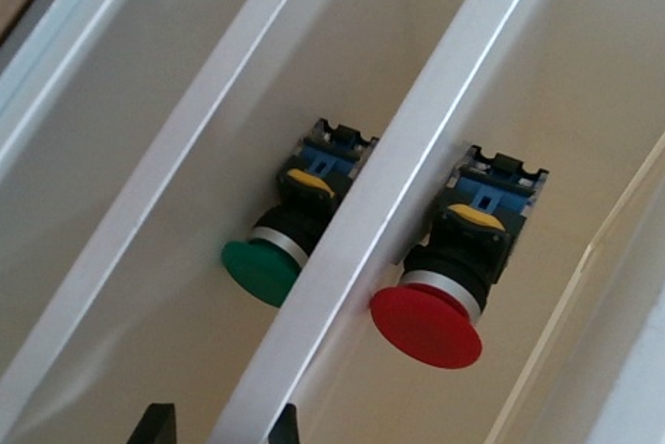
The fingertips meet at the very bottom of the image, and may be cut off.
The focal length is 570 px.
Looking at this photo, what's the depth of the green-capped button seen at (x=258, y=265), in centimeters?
roughly 22.1 cm
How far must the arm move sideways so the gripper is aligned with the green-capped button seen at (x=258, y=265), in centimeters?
right: 1.2 cm
